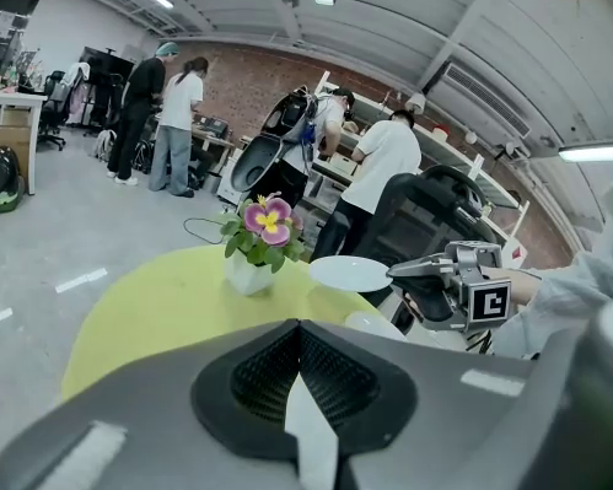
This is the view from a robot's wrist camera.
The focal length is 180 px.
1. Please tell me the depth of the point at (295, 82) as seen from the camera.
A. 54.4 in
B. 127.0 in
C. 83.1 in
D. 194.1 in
C
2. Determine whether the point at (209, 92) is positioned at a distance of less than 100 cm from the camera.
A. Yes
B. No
B
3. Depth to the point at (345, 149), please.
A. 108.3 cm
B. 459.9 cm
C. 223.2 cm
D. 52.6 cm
C
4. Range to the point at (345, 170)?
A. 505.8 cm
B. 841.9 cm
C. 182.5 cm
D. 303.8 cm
C
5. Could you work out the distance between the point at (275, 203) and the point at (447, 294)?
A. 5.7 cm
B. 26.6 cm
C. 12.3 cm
B
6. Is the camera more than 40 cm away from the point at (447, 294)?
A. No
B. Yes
A
